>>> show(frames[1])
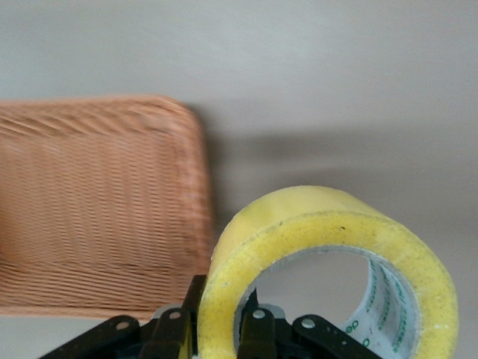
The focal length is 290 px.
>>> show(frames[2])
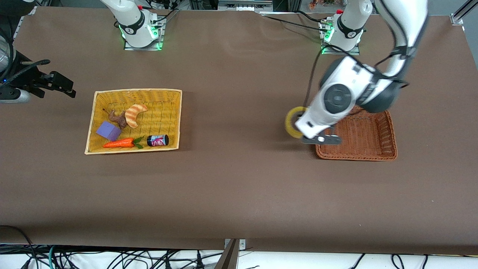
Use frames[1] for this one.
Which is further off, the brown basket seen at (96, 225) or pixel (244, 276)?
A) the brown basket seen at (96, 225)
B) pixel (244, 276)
A)
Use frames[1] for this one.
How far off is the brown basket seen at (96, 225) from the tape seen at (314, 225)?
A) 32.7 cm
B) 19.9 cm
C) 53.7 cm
A)
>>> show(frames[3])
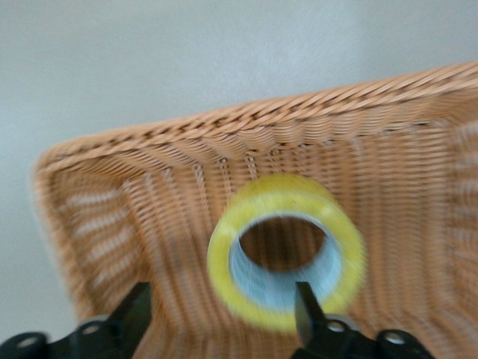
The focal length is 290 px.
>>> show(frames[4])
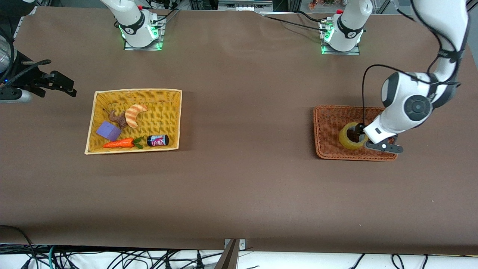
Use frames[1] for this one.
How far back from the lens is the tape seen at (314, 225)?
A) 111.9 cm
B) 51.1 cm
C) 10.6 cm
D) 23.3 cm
C)
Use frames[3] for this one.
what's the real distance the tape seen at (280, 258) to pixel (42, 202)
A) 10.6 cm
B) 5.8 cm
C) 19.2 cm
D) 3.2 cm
C)
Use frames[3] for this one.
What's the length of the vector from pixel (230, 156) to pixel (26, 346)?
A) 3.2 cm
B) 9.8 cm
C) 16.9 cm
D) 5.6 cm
C)
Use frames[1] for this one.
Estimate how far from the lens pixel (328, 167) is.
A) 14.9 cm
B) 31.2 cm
B)
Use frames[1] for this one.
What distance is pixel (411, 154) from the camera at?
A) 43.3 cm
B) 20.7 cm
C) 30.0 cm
C)
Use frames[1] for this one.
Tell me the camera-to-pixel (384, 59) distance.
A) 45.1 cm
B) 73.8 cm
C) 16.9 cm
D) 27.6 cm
D)
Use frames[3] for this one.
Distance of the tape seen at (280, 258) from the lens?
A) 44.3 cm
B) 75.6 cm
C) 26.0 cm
C)
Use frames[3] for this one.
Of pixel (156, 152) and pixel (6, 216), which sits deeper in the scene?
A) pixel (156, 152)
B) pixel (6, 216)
B)
